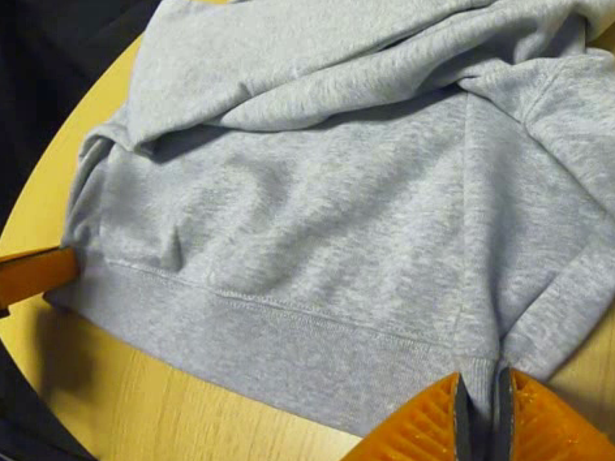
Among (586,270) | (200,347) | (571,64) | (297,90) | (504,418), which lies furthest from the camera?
(297,90)

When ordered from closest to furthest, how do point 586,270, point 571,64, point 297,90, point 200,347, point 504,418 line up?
point 504,418
point 586,270
point 571,64
point 200,347
point 297,90

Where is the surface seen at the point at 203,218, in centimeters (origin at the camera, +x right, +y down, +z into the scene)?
(-6.2, -0.7, 24.3)

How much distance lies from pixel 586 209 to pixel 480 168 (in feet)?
0.17

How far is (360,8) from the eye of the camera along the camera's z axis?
0.27 meters

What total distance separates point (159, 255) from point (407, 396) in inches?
6.69

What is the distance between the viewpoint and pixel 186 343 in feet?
0.71

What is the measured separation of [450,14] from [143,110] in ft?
0.82

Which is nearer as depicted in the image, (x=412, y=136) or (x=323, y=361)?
(x=323, y=361)

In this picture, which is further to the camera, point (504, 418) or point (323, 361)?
point (323, 361)

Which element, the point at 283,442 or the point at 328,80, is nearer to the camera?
the point at 283,442

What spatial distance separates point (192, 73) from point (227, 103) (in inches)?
2.76

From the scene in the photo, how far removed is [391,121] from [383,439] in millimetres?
177

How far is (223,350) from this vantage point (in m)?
0.20

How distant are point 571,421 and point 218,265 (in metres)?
0.18

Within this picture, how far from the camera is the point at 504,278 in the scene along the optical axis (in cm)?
14.9

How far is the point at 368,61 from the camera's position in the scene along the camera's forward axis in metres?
0.21

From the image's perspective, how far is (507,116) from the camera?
182 mm

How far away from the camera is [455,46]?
0.18 meters

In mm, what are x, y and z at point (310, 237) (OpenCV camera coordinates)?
(1, 4, 201)

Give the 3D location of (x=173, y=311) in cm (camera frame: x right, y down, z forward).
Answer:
(-8.0, 5.1, 22.7)

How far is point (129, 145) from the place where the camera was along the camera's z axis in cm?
33.0

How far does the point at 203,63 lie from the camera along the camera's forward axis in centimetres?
31.5
